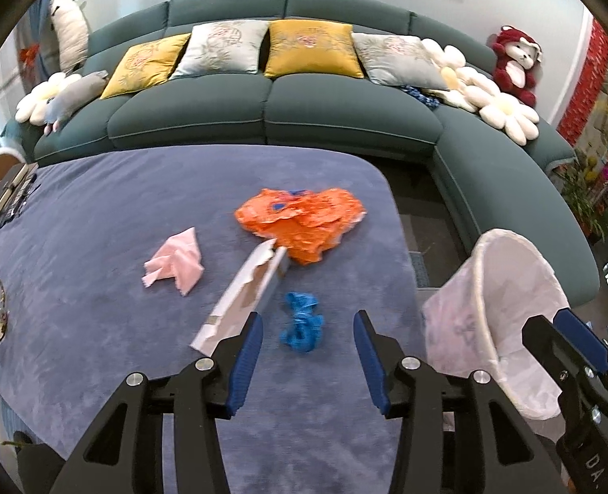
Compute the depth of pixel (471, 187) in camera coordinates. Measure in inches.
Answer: 25.0 inches.
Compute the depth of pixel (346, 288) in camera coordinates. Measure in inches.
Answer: 11.4 inches.
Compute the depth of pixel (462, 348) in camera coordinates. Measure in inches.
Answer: 7.7 inches.
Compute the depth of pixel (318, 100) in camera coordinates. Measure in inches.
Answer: 30.8 inches.
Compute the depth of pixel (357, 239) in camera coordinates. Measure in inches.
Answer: 13.2 inches.
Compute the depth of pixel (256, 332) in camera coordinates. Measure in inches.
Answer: 4.3 inches.
